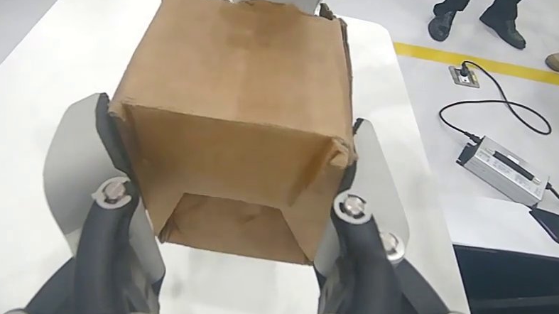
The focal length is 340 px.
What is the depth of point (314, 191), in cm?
10.9
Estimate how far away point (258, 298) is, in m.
0.31
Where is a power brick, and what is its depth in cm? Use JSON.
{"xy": [502, 164], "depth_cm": 114.6}
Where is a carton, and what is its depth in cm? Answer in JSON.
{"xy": [236, 96], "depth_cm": 10.7}
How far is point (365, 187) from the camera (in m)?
0.10
